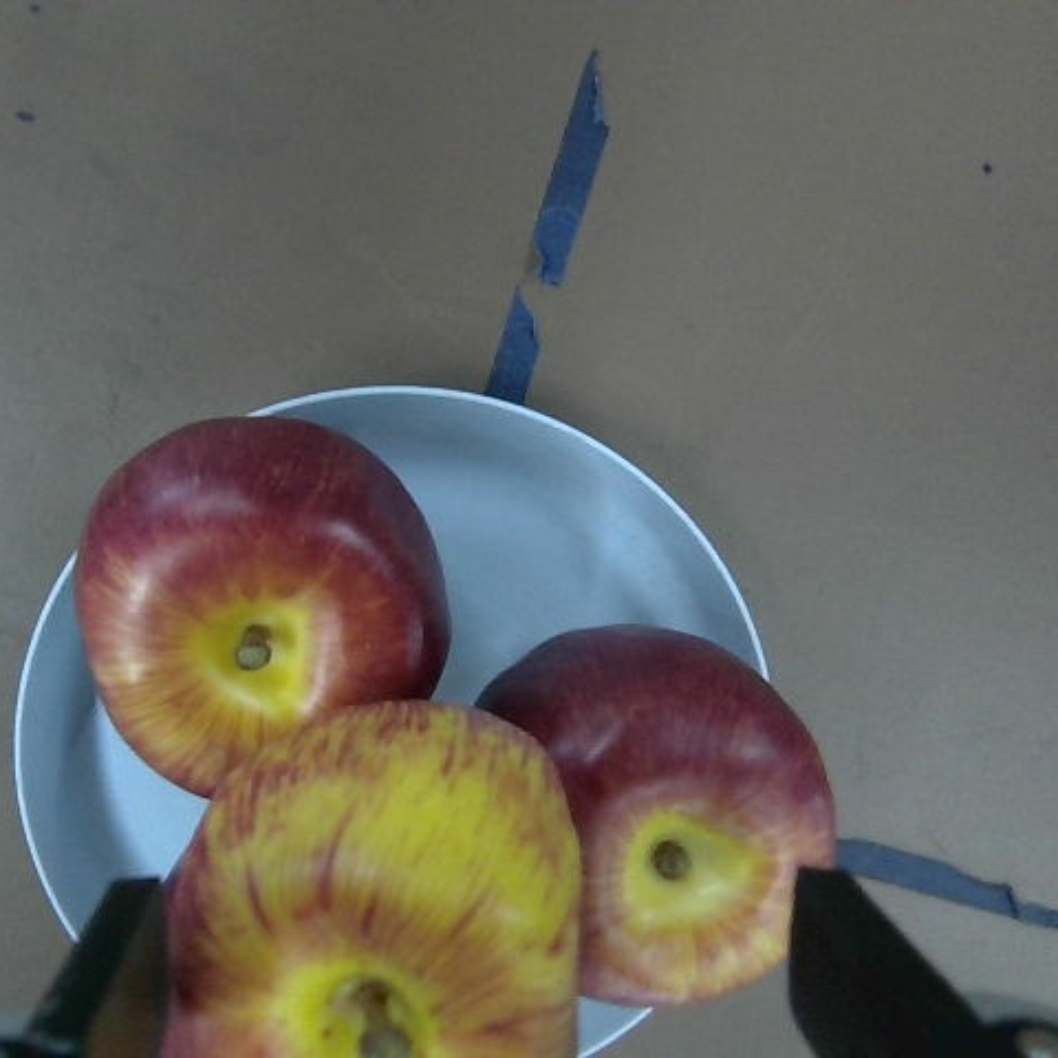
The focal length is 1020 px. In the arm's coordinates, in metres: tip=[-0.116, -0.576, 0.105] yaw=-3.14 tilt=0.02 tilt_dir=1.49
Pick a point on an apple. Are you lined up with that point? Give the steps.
Apple: pixel (263, 585)
Spot straight below the gripper: (474, 905)
Gap right in the picture ~ -0.036 m
Gap up in the picture ~ 0.046 m
Picture right, in the arm's axes = (cos(yaw), sin(yaw)) = (cos(-3.14), sin(-3.14)) = (-1.000, -0.002)
Picture up, in the arm's axes = (-sin(yaw), cos(yaw)) = (0.002, -1.000)
Move = gap right * picture right + gap up * picture up = -0.036 * (-1.000, -0.002) + 0.046 * (0.002, -1.000) = (0.036, -0.046) m
New position = tip + move = (-0.116, -0.576) + (0.036, -0.046) = (-0.080, -0.622) m
Length of the move = sqrt(0.036**2 + (-0.046)**2) = 0.058 m
Lined up (within 0.02 m)? 0.058 >= 0.02, so no
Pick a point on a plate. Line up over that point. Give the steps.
Plate: pixel (556, 534)
Spot straight below the gripper: (474, 905)
Gap right in the picture ~ 0.027 m
Gap up in the picture ~ 0.046 m
Picture right, in the arm's axes = (cos(yaw), sin(yaw)) = (cos(-3.14), sin(-3.14)) = (-1.000, -0.002)
Picture up, in the arm's axes = (-sin(yaw), cos(yaw)) = (0.002, -1.000)
Move = gap right * picture right + gap up * picture up = 0.027 * (-1.000, -0.002) + 0.046 * (0.002, -1.000) = (-0.027, -0.046) m
New position = tip + move = (-0.116, -0.576) + (-0.027, -0.046) = (-0.143, -0.622) m
Length of the move = sqrt((-0.027)**2 + (-0.046)**2) = 0.053 m
Lined up to begin with (within 0.02 m)? 0.053 >= 0.02, so no
